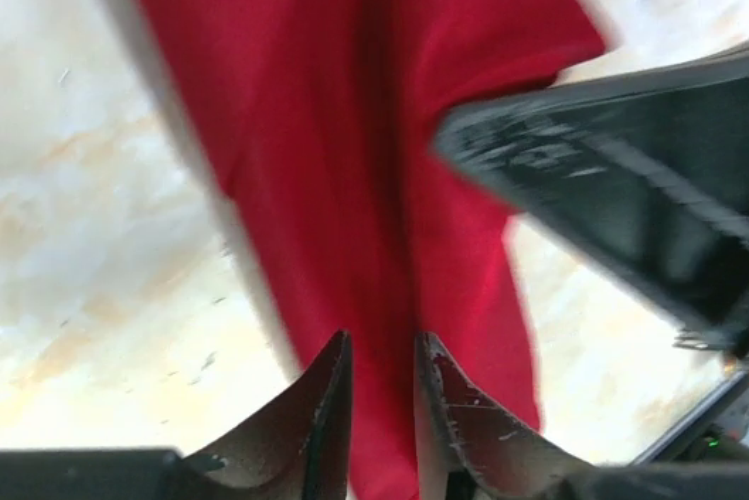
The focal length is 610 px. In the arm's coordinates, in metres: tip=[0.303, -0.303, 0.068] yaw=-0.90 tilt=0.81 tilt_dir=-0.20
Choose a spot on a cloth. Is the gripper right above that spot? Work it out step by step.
Cloth: pixel (334, 31)
Where the gripper would land: (287, 289)
Error right in the image ≈ 0.017 m
Error up in the image ≈ 0.072 m
Image right, in the arm's axes = (cos(yaw), sin(yaw)) = (cos(-0.90), sin(-0.90)) = (0.622, -0.783)
Image up, in the arm's axes = (-sin(yaw), cos(yaw)) = (0.783, 0.622)
Move = error right × image right + error up × image up = 0.017 × (0.622, -0.783) + 0.072 × (0.783, 0.622) = (0.067, 0.031) m
New position = tip + move = (0.303, -0.303) + (0.067, 0.031) = (0.370, -0.272) m
Length of the move = √(0.067² + 0.031²) = 0.074 m
Lined up (within 0.02 m)? 0.074 ≥ 0.02, so no
